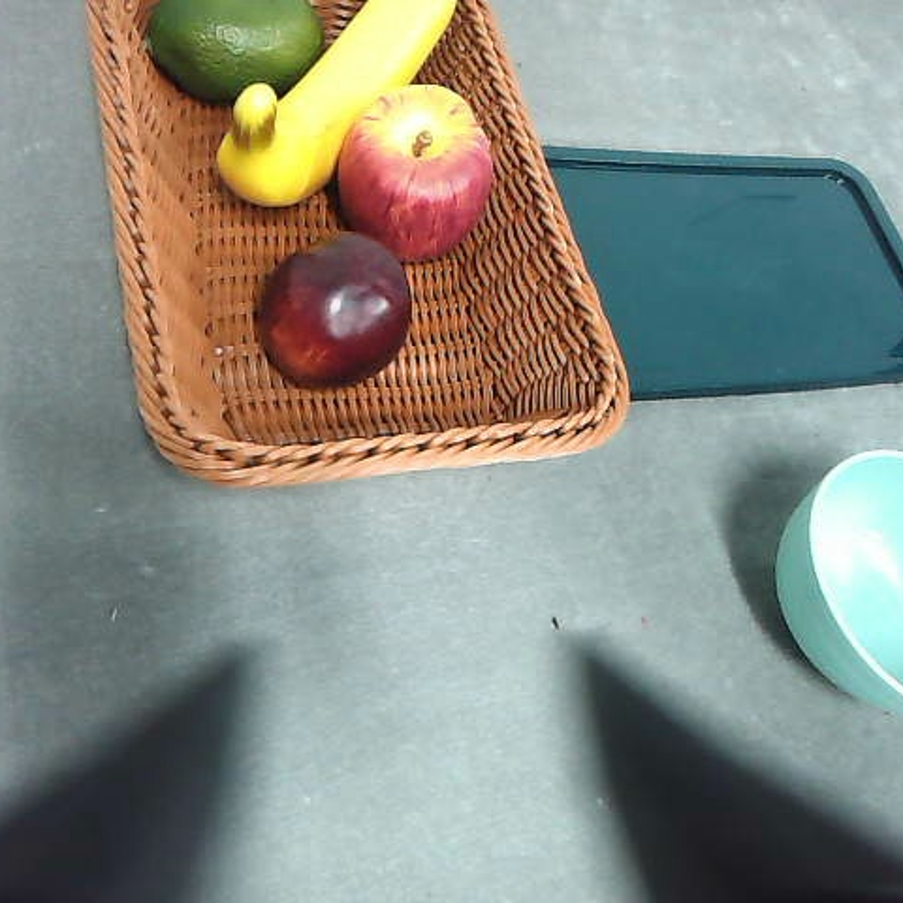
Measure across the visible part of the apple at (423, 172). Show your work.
Physical size: about 6.7 cm
Endpoints: (352, 127), (484, 211)
Apparent size = sqrt((484 - 352)^2 + (211 - 127)^2) = 156 px
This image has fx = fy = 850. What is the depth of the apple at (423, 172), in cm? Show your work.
Distance = focal length * physical size / apparent size = 850 * 6.7 / 156 = 36.5 cm
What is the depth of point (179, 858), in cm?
8.6
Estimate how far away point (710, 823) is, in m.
0.07
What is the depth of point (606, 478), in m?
0.41
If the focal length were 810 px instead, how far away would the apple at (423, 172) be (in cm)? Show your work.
Distance = focal length * physical size / apparent size = 810 * 6.7 / 156 = 34.8 cm
